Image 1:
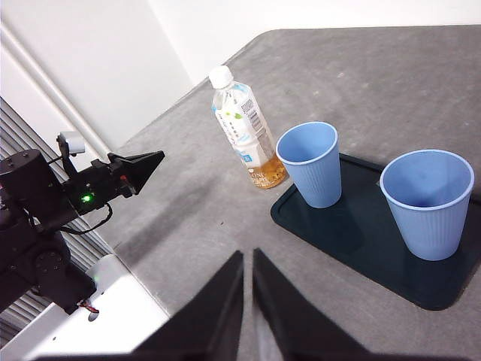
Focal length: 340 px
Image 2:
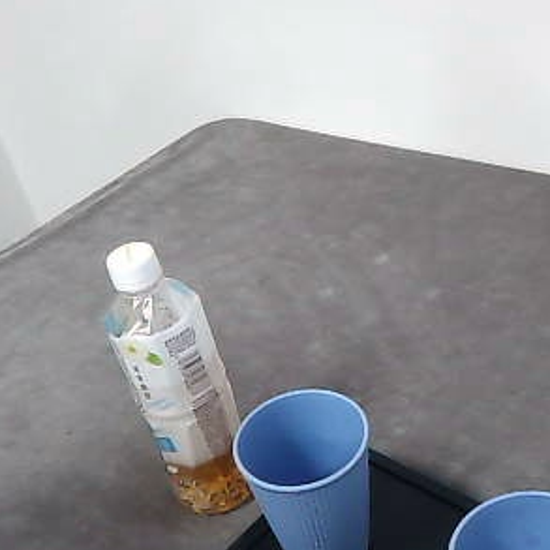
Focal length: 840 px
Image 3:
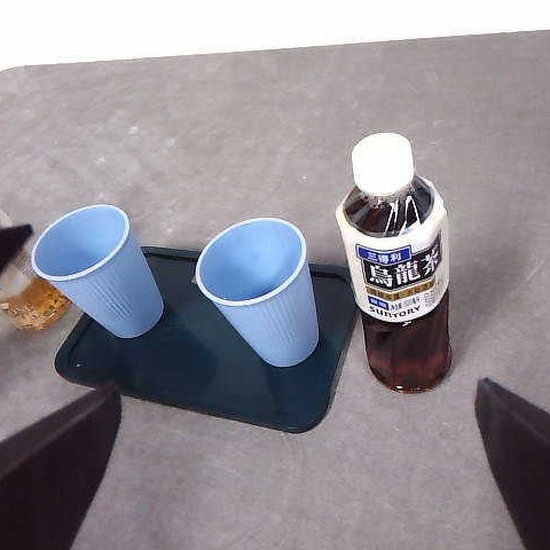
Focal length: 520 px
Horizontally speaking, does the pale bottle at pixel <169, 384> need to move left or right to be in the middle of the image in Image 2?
right
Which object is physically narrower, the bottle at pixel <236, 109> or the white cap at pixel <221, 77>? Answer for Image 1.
white cap
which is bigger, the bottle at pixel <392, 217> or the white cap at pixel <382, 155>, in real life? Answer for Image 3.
bottle
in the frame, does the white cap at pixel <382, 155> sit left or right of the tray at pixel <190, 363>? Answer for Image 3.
right
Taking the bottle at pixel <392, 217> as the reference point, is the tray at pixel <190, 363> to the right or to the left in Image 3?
left
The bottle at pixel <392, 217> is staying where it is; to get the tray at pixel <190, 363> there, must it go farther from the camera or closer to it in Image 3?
closer
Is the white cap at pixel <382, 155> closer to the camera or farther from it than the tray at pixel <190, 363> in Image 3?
closer
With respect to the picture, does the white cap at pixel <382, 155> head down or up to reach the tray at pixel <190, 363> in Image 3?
down
